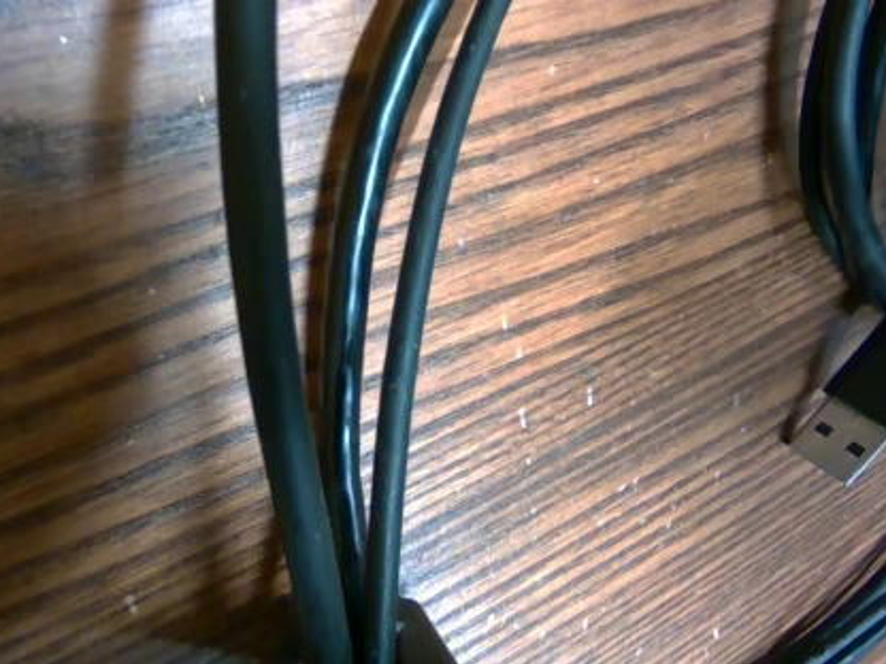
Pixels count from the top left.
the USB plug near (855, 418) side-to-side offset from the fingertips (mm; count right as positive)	91
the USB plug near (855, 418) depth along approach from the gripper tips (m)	0.04
